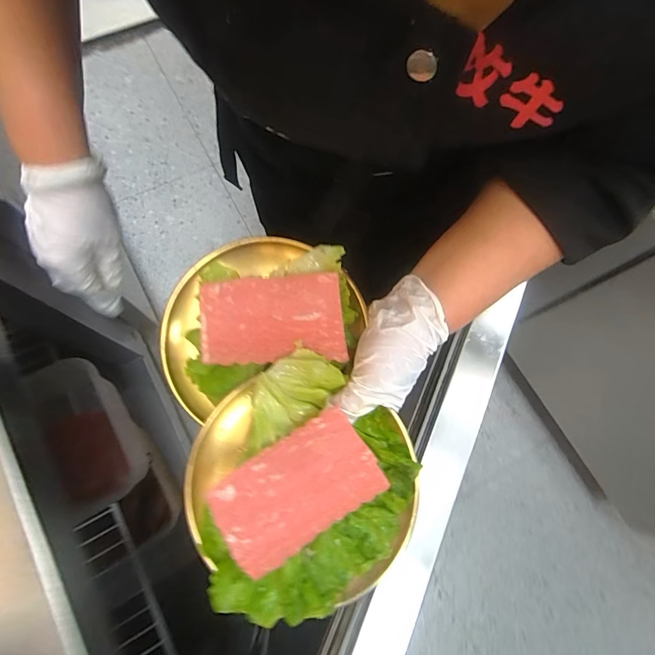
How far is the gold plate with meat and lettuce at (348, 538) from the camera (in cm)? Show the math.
Endpoints: (325, 358), (219, 613)
Actual size: about 19.7 cm
Size in the image = sqrt((325 - 219)^2 + (613 - 358)^2) = 276 px
Focal length: about 390 px
Depth = focal length * actual size / size in the image = 390 * 19.7 / 276 = 27.8 cm
